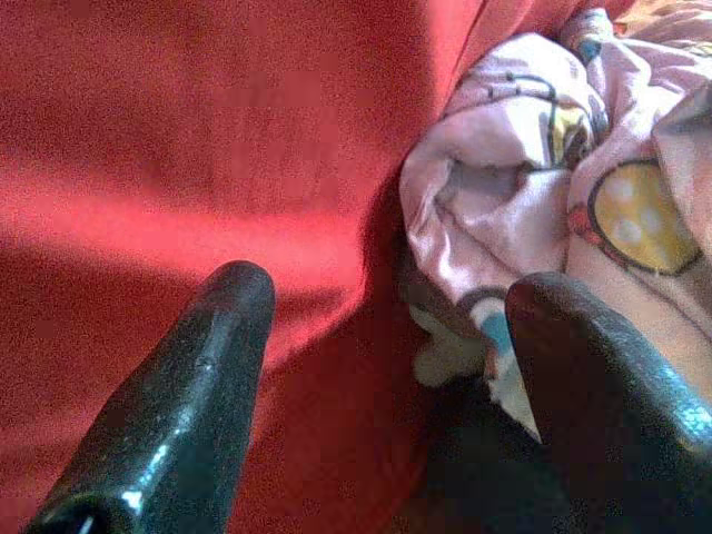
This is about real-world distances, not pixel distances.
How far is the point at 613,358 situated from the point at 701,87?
248 millimetres

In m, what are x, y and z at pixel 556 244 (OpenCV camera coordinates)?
(0.121, -0.014, 0.269)

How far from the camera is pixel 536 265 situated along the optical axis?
272mm

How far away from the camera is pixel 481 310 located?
0.888 ft

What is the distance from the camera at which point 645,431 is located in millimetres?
59

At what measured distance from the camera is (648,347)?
6.7cm

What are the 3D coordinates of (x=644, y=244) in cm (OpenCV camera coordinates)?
(16.0, -1.3, 24.7)

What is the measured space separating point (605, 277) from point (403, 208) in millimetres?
126

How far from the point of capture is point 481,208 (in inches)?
11.34

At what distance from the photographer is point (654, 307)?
244mm

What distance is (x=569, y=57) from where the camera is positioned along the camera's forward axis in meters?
0.344

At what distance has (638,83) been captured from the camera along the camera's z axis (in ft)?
1.040

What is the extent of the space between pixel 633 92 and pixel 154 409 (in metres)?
0.361

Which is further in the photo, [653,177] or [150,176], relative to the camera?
[653,177]

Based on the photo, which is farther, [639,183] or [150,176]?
[639,183]

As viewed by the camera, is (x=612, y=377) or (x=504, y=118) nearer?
(x=612, y=377)

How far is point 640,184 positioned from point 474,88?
4.61 inches
